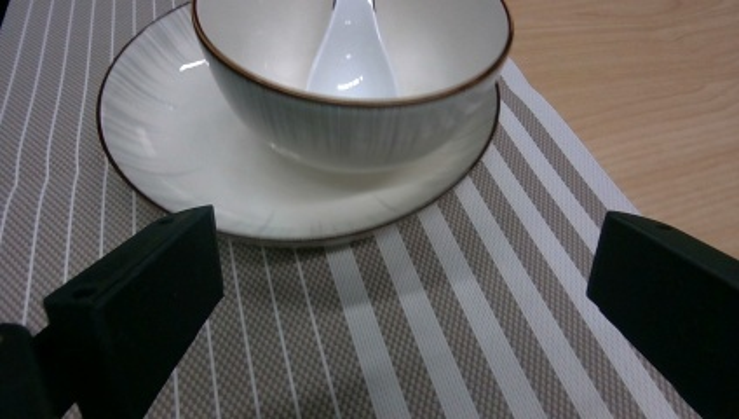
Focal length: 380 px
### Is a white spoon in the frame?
yes

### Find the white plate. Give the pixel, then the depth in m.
(175, 149), 0.175 meters

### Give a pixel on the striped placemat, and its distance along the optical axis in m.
(419, 332), 0.145 meters

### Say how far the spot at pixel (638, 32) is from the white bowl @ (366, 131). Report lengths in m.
roughly 0.275 meters

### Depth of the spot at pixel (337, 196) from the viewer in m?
roughly 0.170 meters

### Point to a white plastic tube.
not in frame

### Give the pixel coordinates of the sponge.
not in the image

